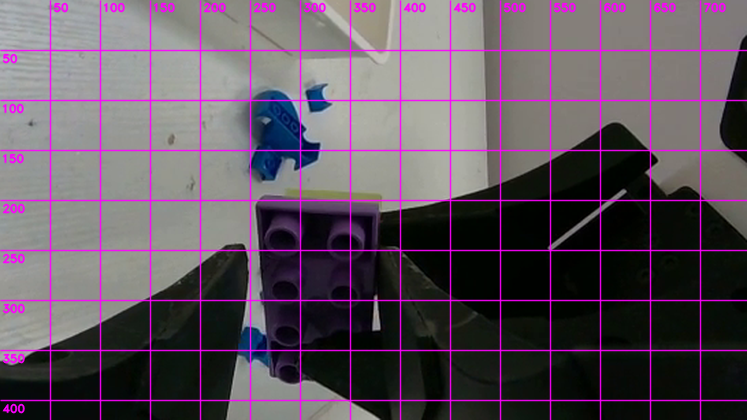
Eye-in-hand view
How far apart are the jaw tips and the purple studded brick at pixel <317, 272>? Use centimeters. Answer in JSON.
{"answer_cm": 0.5}
